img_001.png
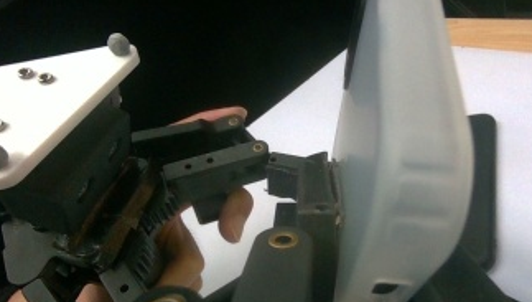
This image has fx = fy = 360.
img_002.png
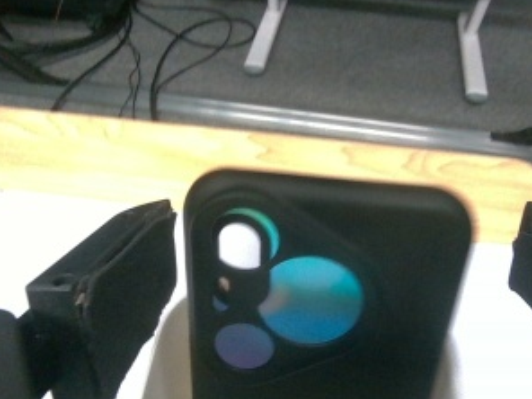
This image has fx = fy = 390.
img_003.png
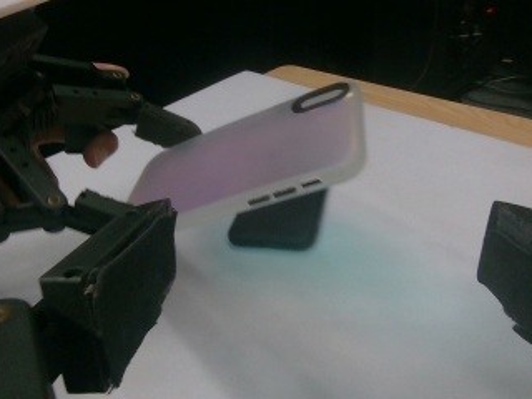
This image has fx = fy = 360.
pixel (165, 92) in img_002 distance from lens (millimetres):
1312
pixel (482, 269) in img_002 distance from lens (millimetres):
239
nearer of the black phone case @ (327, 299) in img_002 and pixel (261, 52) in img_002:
black phone case @ (327, 299) in img_002
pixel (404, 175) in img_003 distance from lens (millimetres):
348
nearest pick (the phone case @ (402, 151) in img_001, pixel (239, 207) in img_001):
phone case @ (402, 151) in img_001
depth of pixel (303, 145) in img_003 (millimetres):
165
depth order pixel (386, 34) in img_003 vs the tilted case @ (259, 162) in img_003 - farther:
pixel (386, 34) in img_003
